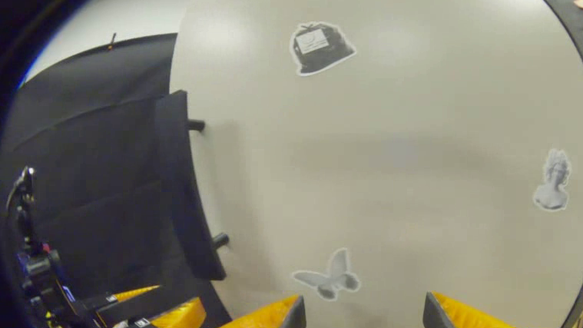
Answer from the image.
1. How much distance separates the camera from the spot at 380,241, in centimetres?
Looks like 17.5 cm.
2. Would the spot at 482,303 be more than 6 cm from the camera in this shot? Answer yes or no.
yes
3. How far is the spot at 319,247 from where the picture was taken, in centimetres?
19.9 cm or so.
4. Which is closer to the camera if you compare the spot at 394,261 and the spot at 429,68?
Going with the spot at 429,68.
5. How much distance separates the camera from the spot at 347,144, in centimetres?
Roughly 18.1 cm from the viewpoint.
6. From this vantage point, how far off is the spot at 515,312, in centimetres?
The depth is 11.6 cm.
